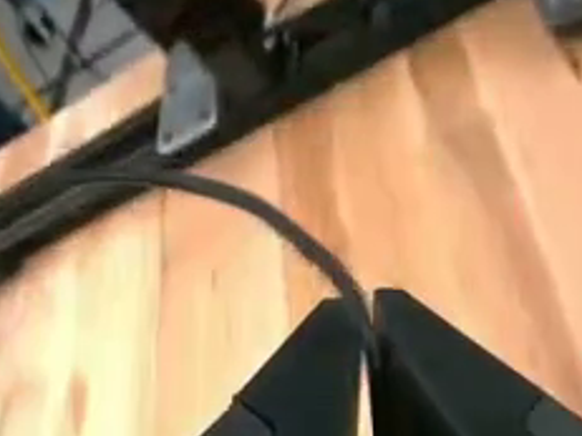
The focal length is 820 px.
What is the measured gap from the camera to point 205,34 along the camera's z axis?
1.666ft

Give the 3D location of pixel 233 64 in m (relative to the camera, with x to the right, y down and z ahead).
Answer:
(-0.037, -0.099, 0.524)

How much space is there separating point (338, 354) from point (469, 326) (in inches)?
11.49

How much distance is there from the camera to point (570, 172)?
38.0 centimetres

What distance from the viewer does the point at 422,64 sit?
49.0 centimetres

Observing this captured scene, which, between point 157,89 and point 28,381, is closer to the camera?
point 28,381

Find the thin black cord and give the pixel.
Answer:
(270, 220)

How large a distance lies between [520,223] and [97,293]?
289 mm

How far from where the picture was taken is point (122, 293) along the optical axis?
1.730ft

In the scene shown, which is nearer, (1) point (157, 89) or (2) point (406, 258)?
(2) point (406, 258)

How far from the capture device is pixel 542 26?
449 millimetres

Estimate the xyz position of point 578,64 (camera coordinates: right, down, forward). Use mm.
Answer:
(149, -80, 419)

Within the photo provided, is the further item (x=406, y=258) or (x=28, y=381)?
(x=28, y=381)

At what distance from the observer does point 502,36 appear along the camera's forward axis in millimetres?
465

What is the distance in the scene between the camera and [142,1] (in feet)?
1.509

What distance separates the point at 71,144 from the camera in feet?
2.244

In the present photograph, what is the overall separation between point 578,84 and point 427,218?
10.2cm

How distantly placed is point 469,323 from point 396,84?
0.183 meters
